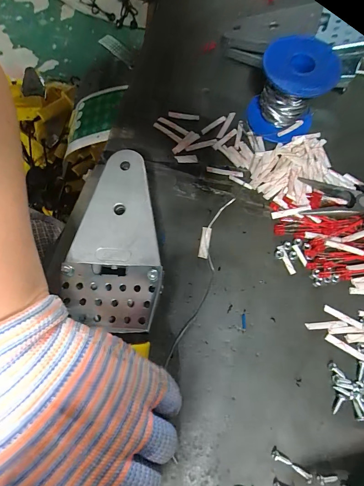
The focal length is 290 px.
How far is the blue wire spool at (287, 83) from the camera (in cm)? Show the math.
Endpoints: (309, 36), (276, 143)
True span ≈ 10.3 cm
Span in pixels = √((309 - 276)² + (143 - 36)²) = 112 px
Depth = focal length · true span / span in pixels = 290 · 10.3 / 112 = 26.7 cm
